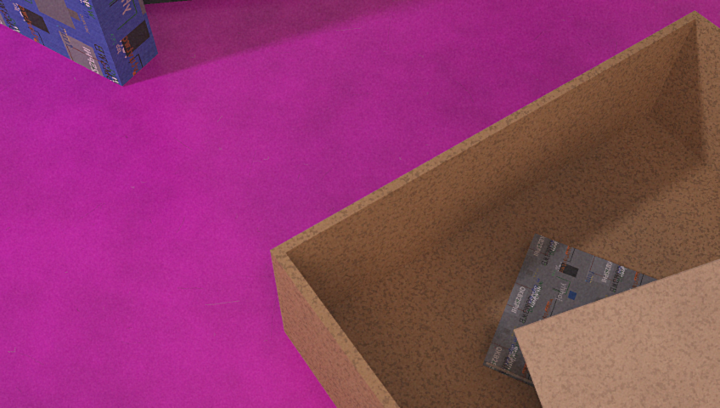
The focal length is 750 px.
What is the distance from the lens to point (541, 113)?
0.554 meters

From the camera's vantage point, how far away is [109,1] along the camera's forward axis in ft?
2.132

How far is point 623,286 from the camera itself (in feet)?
1.915

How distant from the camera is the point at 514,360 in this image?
0.548m

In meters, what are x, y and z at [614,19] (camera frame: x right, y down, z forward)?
(0.264, -0.191, 0.776)

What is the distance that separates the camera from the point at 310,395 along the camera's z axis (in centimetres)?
54.5

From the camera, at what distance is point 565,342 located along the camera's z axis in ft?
1.501

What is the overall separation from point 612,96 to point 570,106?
2.28 inches

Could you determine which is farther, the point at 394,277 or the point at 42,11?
the point at 42,11

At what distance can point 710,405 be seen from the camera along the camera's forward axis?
0.433m

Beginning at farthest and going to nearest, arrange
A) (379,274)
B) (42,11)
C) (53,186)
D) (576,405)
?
(42,11) → (53,186) → (379,274) → (576,405)

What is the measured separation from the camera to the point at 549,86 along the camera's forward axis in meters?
0.722

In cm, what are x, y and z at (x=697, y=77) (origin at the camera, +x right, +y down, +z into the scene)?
(28.3, -10.6, 62.8)

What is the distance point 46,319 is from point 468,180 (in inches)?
13.43

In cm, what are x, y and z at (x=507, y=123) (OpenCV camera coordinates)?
(10.6, -5.8, 53.6)

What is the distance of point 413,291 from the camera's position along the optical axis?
0.591 meters

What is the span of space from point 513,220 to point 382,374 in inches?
6.95

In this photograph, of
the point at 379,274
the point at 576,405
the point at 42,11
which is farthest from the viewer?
the point at 42,11

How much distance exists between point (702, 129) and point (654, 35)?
11.3 centimetres

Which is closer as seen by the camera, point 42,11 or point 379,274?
point 379,274

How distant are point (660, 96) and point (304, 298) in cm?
40.4

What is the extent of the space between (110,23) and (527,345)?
455 mm

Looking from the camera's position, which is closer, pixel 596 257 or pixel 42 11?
pixel 596 257
